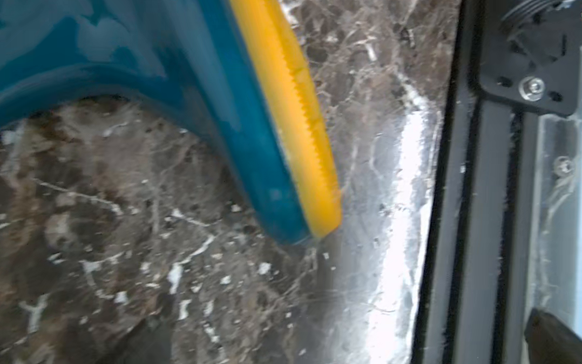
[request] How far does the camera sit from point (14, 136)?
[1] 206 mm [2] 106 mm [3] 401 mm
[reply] 1
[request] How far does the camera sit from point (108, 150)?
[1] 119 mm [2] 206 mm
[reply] 2
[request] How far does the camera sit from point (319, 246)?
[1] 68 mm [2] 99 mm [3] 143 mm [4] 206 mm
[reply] 4
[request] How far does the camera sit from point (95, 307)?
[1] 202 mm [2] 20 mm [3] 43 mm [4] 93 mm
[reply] 1
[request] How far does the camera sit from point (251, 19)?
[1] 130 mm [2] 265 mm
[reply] 1
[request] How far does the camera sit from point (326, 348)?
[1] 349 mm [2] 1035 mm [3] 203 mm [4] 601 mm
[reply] 3
